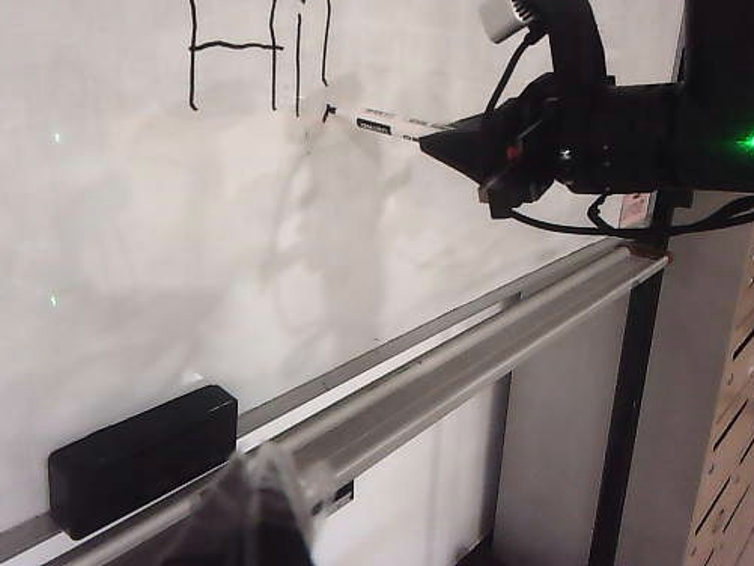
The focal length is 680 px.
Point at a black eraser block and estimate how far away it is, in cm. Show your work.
Pixel: (112, 471)
Opposite edges: (124, 420), (161, 494)
Apparent size = sqrt((161 - 124)^2 + (494 - 420)^2) = 83 px
Actual size: about 5.4 cm
Distance = focal length * actual size / apparent size = 680 * 5.4 / 83 = 44.2 cm
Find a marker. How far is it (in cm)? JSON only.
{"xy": [377, 121], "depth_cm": 48.6}
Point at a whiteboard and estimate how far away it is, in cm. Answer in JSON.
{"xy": [57, 246], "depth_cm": 37.6}
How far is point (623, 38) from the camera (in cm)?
84.7
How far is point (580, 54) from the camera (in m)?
0.37
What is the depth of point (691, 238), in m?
1.13
